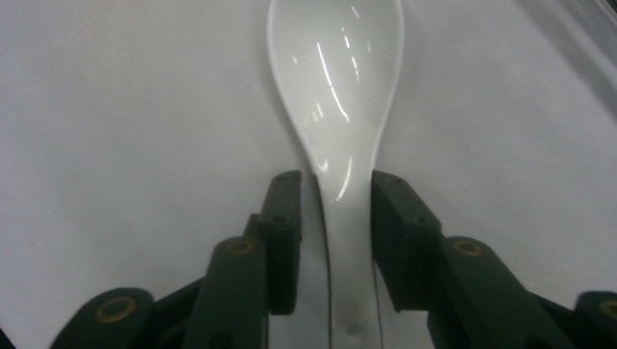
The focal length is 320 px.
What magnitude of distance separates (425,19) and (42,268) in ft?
0.54

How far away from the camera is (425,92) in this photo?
0.11 meters

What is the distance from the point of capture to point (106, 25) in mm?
116

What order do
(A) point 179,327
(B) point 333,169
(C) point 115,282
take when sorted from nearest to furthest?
(A) point 179,327 < (B) point 333,169 < (C) point 115,282

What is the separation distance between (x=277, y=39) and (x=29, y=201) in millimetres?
106

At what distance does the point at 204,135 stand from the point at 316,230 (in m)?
0.05

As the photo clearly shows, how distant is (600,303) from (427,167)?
62 mm

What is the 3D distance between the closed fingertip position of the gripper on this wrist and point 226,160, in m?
0.04

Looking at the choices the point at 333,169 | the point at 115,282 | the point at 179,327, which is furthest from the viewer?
the point at 115,282

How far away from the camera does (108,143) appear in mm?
114

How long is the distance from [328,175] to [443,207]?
0.05 metres

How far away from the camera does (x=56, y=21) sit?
11.6 cm

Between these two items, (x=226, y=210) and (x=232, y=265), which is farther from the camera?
(x=226, y=210)

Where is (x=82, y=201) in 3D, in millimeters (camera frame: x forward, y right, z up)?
(113, -81, -10)

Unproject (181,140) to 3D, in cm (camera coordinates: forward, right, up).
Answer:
(11.4, -4.6, 1.2)

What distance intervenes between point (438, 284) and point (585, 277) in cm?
8.5

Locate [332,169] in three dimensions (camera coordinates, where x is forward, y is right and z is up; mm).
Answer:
(91, 7, 2)

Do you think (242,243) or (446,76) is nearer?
(242,243)

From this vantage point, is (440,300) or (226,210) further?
(226,210)

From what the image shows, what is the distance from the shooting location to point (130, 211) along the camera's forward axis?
113mm

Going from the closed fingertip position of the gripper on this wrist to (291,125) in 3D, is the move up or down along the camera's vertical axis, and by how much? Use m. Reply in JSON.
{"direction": "up", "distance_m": 0.023}

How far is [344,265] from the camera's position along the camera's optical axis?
0.291 ft

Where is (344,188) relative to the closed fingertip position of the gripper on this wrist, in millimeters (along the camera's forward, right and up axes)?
(-21, 2, 3)

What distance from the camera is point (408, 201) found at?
0.254 ft

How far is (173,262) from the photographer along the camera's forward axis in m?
0.11

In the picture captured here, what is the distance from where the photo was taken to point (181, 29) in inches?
4.55

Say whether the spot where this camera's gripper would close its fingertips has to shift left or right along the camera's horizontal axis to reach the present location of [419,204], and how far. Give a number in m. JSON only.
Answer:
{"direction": "right", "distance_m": 0.018}
